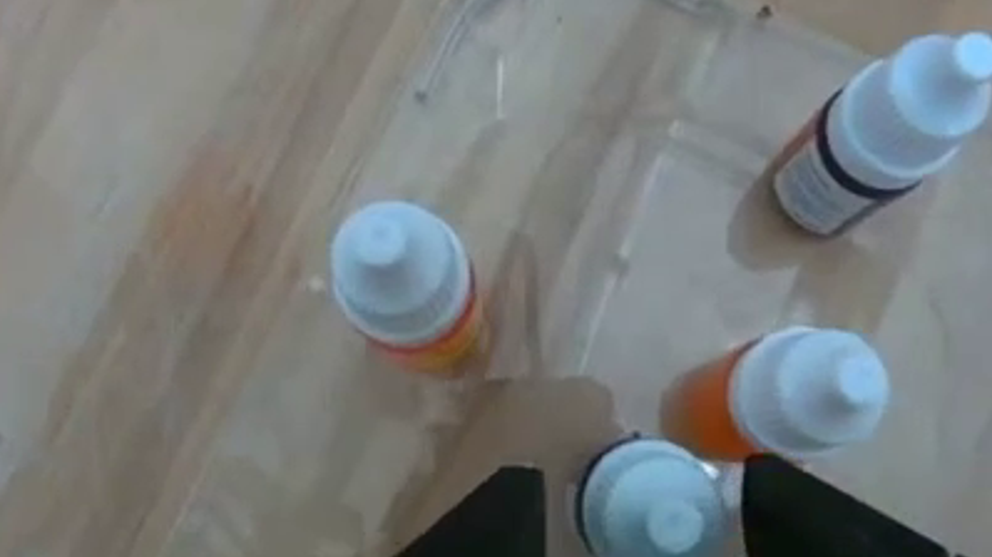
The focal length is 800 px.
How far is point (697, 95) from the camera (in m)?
0.146
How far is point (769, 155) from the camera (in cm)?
14.6
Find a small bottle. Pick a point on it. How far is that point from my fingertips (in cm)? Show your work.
Where the fingertips would meet: pixel (645, 485), depth ≈ 10.9 cm
Small bottle: pixel (876, 142), depth ≈ 10.9 cm
Ahead = object depth − fingertip depth = 10.9 − 10.9 = 0.0 cm
Right of the fingertips ≈ 3.2 cm
Down from the fingertips ≈ -4.7 cm
Distance = √(ahead² + right² + down²) = √(0.0² + 3.2² + (-4.7)²) = 5.7 cm
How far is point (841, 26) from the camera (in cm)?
15.0
